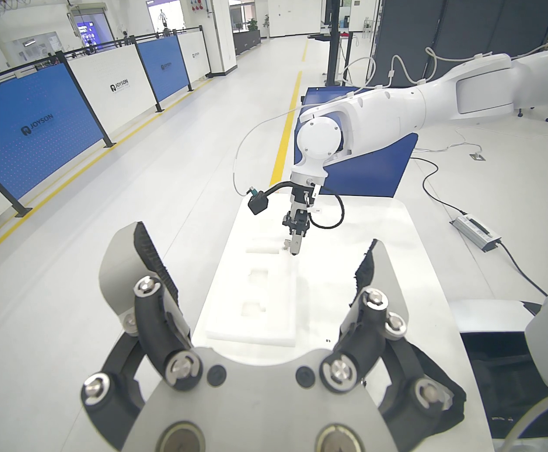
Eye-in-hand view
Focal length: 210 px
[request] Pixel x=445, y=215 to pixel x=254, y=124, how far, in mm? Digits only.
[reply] 2519
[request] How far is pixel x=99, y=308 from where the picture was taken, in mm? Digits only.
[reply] 1147
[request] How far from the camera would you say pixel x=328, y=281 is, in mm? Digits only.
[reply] 559
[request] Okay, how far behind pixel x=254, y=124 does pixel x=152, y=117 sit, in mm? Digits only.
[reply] 656
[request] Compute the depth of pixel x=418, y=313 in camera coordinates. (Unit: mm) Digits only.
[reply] 487
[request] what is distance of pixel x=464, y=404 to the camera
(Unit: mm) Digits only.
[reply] 354
